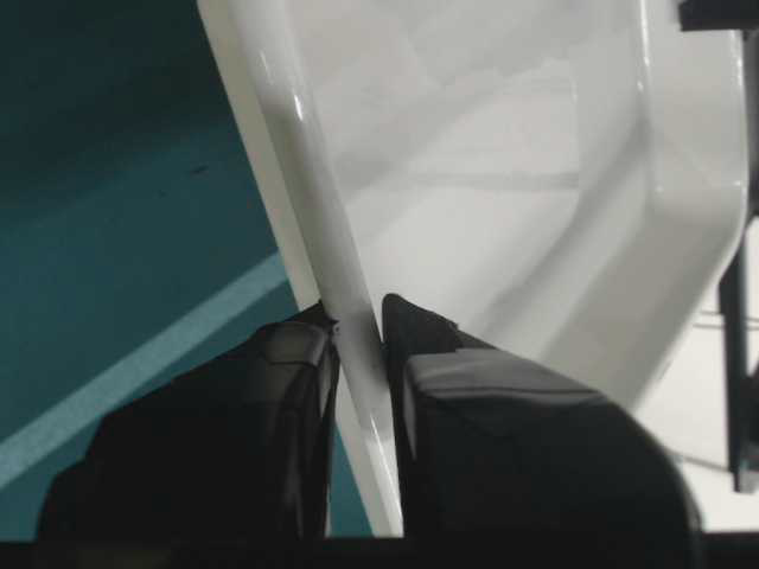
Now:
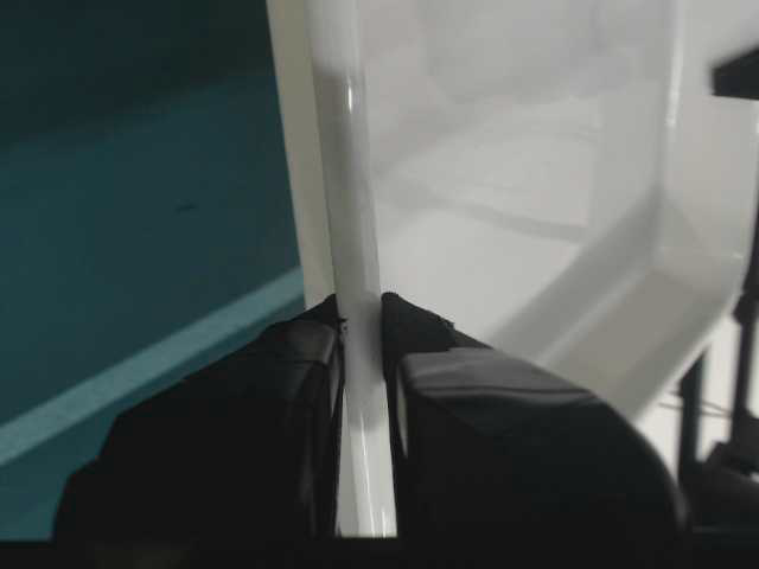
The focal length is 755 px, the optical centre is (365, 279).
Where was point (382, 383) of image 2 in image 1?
moved
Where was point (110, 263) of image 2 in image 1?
[90, 239]
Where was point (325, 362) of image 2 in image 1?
on the gripper
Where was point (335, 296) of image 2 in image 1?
moved
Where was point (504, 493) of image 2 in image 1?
on the gripper
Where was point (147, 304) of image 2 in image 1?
[136, 277]
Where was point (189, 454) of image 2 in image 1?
on the gripper
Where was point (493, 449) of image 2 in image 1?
on the gripper
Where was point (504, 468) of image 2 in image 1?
on the gripper
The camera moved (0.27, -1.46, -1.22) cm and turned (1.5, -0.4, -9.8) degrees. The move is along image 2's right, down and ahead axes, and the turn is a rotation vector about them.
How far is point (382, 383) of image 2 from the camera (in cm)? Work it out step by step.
Same point in image 1: it moved, so can't triangulate
Estimated depth ~ 15.2 cm
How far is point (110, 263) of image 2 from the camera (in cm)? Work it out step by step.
Same point in image 1: (90, 239)
Lens distortion: small
With the camera's turn undone = (90, 239) rotated by (-1.5, 0.4, 9.8) degrees = (106, 213)
Shift in y = 213 - 263 = -50 px
Pixels from centre = 213 - 279 = -66 px
Depth = (focal length * move down - pixels from centre * move ahead) / shift = (755 * (-1.46) - (-66) * (-1.22)) / (-50) = (-1102.3 - 80.52) / (-50) = -1182.82 / (-50) = 23.7 cm
